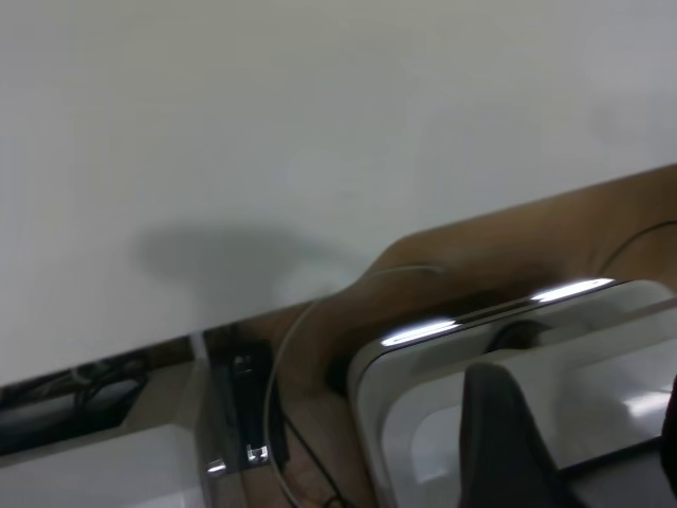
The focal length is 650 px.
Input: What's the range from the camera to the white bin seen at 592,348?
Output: Close to 80.0cm.
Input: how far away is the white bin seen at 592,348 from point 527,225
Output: roughly 59.5cm
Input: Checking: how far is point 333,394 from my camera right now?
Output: Close to 130.9cm.
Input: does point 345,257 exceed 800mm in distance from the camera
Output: No.
